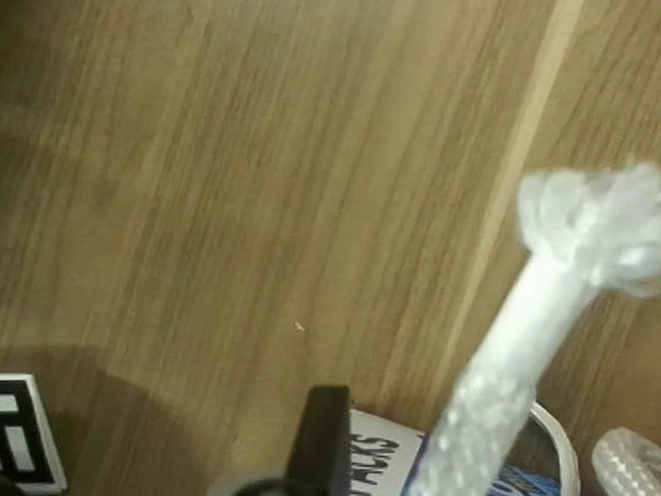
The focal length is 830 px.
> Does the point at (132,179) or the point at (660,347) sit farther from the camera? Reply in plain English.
I think the point at (132,179).
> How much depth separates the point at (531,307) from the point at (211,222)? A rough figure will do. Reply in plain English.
Approximately 11 inches.
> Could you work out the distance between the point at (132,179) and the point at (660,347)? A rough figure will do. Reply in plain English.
About 11 inches.
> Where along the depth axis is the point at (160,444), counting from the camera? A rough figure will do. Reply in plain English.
Estimated at 17 inches.
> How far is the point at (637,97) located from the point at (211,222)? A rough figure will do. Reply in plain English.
Looks like 8 inches.
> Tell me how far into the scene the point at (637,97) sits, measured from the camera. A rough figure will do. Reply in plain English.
I'd say 15 inches.
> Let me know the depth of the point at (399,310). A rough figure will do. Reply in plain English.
About 16 inches from the camera.
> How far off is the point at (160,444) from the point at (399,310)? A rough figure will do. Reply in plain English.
I get 5 inches.
